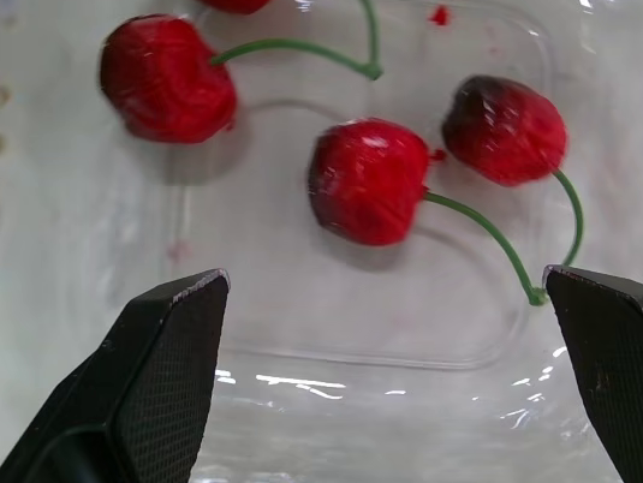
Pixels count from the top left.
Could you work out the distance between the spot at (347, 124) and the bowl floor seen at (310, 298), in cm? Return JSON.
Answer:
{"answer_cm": 4.8}
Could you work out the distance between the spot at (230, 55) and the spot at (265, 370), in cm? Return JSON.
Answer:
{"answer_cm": 8.5}
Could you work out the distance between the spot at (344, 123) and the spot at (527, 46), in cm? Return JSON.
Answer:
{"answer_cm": 5.5}
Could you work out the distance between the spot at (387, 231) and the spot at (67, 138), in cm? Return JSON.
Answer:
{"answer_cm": 8.9}
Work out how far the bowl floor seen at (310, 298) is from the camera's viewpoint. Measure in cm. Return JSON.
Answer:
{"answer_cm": 13.2}
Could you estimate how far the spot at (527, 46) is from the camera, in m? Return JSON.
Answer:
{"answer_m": 0.127}
